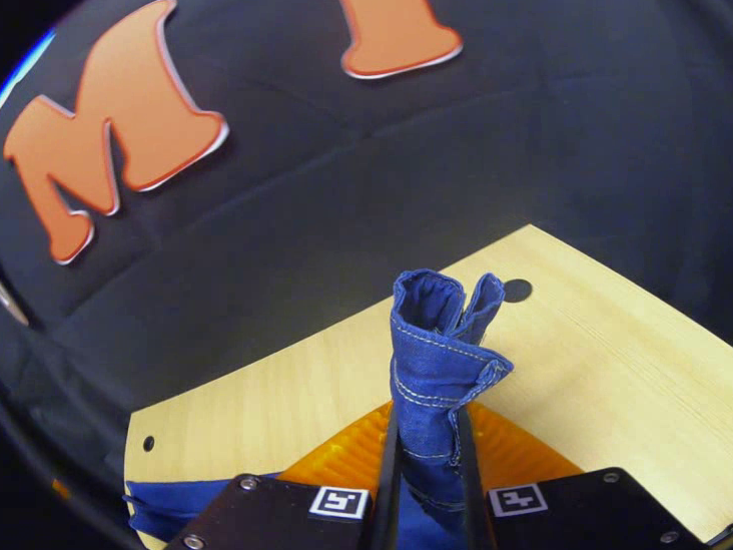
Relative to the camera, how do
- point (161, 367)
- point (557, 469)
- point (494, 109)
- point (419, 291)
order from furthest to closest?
point (161, 367) → point (494, 109) → point (419, 291) → point (557, 469)

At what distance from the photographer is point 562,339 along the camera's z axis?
364mm

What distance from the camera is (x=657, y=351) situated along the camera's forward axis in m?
0.266

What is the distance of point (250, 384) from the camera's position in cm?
57.7

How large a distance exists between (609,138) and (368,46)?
1.663 feet

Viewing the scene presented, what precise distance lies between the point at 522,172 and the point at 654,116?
1.359 ft

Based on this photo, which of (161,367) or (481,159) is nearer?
(481,159)

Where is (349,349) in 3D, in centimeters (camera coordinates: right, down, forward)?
(-3.1, 14.5, 54.2)

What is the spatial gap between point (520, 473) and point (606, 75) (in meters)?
0.675

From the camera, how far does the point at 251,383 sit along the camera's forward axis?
57.8 centimetres

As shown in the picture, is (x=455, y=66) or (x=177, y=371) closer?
(x=455, y=66)

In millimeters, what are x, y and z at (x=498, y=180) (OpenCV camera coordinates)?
(212, -177, 474)

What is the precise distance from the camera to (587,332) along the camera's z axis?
1.153ft

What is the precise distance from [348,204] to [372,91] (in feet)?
0.592

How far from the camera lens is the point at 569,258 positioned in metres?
0.467

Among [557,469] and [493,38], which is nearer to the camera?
[557,469]

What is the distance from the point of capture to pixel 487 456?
8.7 cm

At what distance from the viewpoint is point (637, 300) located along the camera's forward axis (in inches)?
13.30

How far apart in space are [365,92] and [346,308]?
404 mm

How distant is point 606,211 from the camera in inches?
22.70

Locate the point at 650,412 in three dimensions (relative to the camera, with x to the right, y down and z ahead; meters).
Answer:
(0.299, 0.178, 0.215)

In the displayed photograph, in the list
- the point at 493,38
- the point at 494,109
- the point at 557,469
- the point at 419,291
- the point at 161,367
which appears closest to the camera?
the point at 557,469

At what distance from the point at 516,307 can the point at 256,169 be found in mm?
429
